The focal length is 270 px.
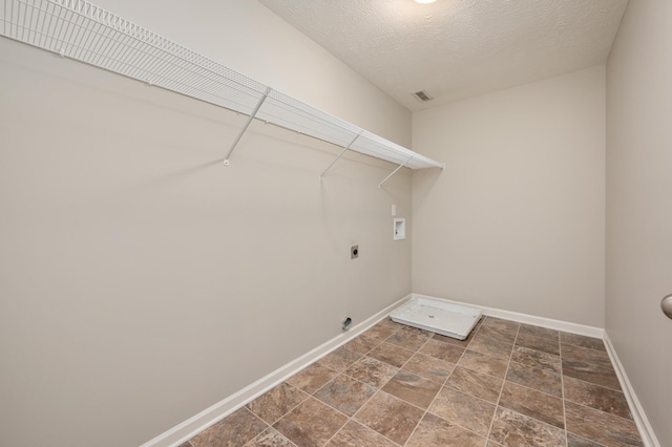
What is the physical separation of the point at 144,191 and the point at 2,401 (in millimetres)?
875

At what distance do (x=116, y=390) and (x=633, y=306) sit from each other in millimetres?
2840

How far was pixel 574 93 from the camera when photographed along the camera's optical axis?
8.34ft

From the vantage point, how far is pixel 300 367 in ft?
6.63

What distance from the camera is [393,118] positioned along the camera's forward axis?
123 inches

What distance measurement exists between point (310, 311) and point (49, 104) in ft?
5.96

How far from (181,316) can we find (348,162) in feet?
5.74

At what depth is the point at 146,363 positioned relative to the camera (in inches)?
49.6

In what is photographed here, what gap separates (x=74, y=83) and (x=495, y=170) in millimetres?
3408

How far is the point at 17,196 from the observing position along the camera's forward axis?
0.95 metres

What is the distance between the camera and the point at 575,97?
2539 millimetres

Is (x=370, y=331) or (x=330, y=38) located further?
(x=370, y=331)

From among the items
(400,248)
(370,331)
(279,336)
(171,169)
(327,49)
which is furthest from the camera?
(400,248)

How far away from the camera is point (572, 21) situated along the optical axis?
188 centimetres

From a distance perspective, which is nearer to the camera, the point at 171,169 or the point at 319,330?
the point at 171,169

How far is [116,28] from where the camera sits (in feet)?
2.64

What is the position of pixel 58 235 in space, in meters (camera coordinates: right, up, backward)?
(-1.08, -0.05, -1.03)

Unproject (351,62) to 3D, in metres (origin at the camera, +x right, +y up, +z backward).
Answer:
(0.14, 1.46, -2.40)

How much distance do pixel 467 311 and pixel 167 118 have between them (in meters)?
3.32

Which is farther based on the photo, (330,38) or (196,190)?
(330,38)

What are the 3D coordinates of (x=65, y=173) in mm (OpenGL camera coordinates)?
(-1063, 196, -1043)

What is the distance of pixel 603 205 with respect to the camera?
2451mm

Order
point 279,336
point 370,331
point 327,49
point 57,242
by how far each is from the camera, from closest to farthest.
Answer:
point 57,242
point 279,336
point 327,49
point 370,331
